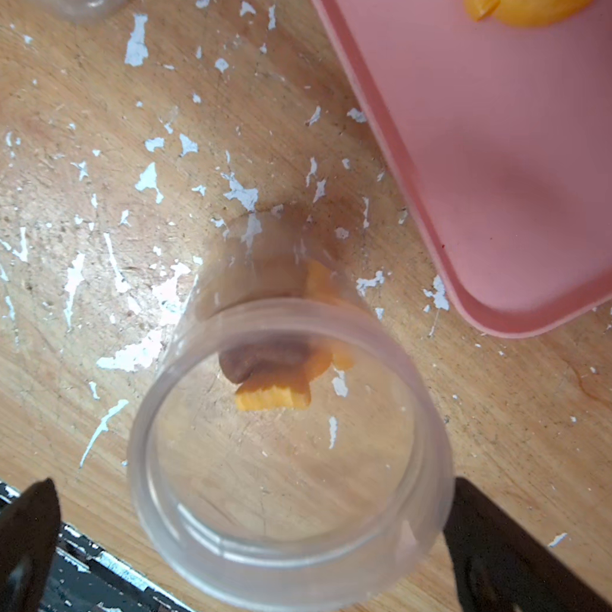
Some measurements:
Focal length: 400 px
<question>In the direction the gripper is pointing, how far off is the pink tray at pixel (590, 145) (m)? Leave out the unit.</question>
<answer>0.118</answer>
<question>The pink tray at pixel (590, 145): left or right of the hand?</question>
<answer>right</answer>
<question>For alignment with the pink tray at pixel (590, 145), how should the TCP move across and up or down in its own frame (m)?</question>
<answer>right by 0.147; up by 0.057</answer>
